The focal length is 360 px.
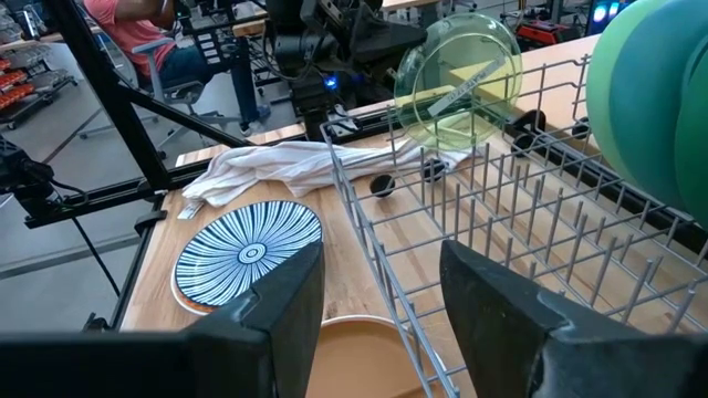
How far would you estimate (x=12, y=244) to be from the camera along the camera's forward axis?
206.4cm

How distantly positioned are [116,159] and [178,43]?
1.153 m

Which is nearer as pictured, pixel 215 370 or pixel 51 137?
pixel 215 370

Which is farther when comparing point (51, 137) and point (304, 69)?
point (51, 137)

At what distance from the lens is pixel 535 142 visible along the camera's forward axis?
0.667 m

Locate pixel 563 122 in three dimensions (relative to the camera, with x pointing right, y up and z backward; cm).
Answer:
(42.6, 15.8, -72.6)

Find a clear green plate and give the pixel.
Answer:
(459, 69)

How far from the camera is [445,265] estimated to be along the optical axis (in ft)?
0.344

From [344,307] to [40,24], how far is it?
3829mm

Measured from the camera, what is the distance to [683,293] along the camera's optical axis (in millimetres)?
384

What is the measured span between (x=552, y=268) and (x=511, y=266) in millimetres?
47

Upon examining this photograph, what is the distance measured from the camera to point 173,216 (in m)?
0.701

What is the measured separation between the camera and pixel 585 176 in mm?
571

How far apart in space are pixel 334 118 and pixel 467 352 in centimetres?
82.9

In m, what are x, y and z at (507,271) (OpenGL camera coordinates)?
(0.035, -0.017, -0.083)

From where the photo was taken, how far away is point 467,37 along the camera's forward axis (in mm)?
363

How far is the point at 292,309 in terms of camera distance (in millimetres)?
68

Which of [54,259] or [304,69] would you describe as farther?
[54,259]
